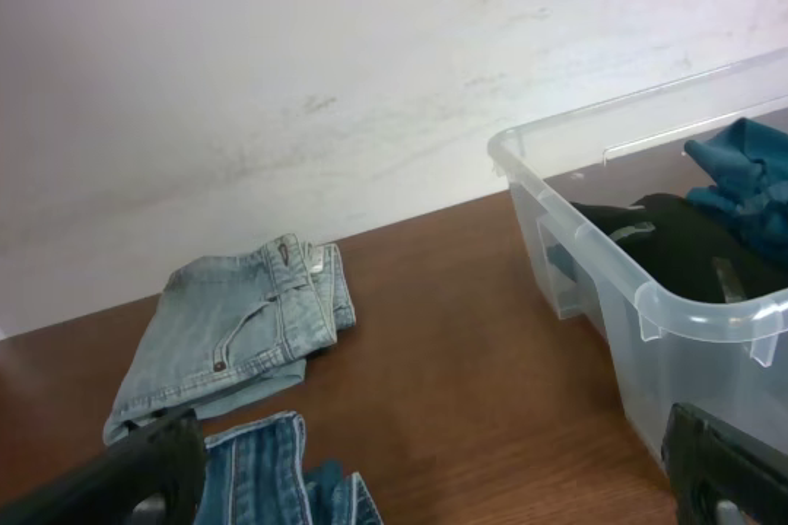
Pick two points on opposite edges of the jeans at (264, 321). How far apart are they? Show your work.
True size ≈ 19.6 cm
Endpoints: (134, 357), (350, 298)
Size in pixels = √((350 − 134)² + (357 − 298)²) = 224 px
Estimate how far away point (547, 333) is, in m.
0.374
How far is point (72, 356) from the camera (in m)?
0.543
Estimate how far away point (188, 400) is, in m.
0.366
